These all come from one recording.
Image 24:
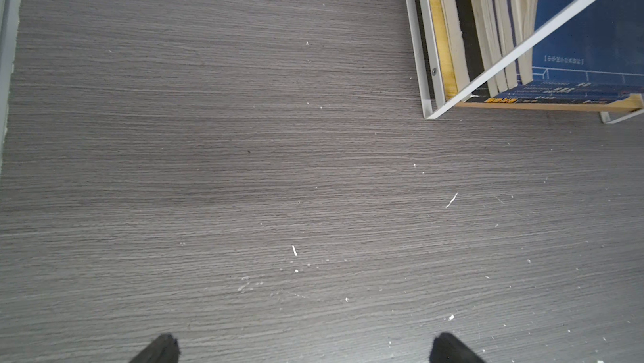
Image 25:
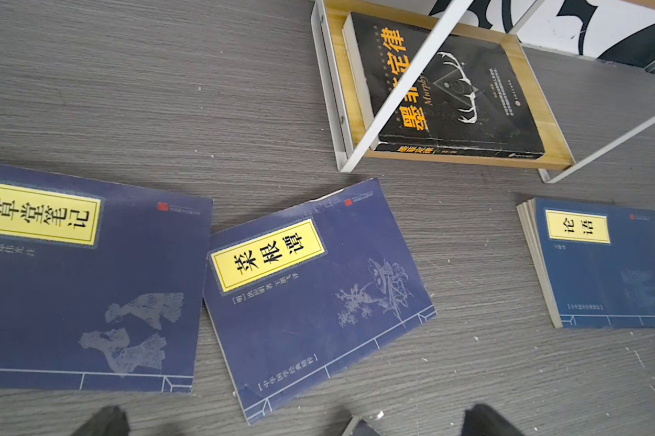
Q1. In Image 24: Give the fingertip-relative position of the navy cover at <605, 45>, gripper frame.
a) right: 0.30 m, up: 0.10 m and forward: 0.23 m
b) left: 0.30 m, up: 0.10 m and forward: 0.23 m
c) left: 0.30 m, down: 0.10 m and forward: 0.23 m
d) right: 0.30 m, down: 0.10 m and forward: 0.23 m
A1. a

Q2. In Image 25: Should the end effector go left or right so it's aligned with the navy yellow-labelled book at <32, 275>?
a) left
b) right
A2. a

